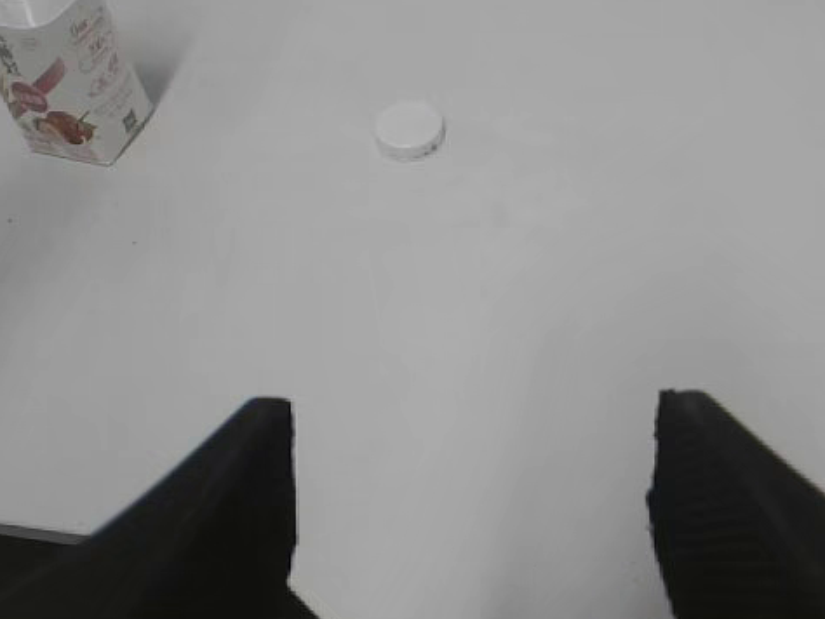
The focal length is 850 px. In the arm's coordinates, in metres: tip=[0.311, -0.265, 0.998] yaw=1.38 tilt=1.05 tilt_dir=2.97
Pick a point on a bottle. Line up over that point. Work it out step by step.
Bottle: pixel (37, 25)
Spot straight below the gripper: below the picture
Gap right in the picture ≈ -0.209 m
Gap up in the picture ≈ 0.295 m
Picture right, in the arm's axes = (cos(yaw), sin(yaw)) = (cos(1.38), sin(1.38)) = (0.190, 0.982)
Picture up, in the arm's axes = (-sin(yaw), cos(yaw)) = (-0.982, 0.190)
Move = gap right * picture right + gap up * picture up = -0.209 * (0.190, 0.982) + 0.295 * (-0.982, 0.190) = (-0.329, -0.149) m
Goal = tip + move = (0.311, -0.265) + (-0.329, -0.149) = (-0.018, -0.414) m
Distance to move = sqrt((-0.329)^2 + (-0.149)^2) = 0.361 m
Already lined up (within 0.02 m)? 0.361 >= 0.02, so no
